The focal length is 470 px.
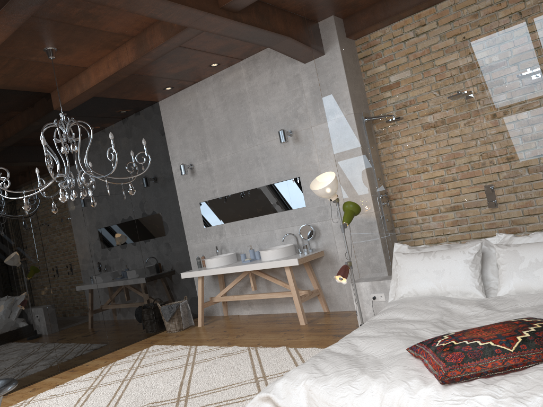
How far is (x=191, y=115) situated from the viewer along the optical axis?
22.5ft

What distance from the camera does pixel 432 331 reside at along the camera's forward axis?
2.91m

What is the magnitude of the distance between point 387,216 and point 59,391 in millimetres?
3646

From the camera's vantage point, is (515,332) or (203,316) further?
(203,316)

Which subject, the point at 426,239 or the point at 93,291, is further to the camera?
the point at 93,291

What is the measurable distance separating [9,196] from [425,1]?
4774 mm

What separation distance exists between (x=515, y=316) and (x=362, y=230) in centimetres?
196

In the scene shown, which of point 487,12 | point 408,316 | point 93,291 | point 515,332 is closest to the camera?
point 515,332

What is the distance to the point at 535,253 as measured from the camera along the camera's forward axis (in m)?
3.25

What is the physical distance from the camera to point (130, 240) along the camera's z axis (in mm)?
6435

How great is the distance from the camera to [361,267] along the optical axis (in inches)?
185

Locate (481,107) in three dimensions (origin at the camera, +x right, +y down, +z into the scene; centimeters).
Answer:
(173, -79, 387)

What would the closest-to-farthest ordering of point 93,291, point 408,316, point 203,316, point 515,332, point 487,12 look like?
point 515,332 → point 408,316 → point 487,12 → point 93,291 → point 203,316

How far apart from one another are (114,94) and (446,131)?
176 inches

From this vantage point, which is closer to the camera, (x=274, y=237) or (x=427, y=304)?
(x=427, y=304)

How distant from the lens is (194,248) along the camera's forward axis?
7102 millimetres

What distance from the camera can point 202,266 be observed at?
6.81 metres

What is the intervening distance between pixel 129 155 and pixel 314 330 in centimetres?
361

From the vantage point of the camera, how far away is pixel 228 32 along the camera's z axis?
174 inches

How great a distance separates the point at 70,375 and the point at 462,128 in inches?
188

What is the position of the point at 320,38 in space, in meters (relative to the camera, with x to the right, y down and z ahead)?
(0.49, -1.65, 4.72)

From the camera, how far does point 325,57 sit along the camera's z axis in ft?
15.4

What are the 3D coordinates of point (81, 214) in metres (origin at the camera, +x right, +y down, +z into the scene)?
(-2.41, 0.14, 5.95)
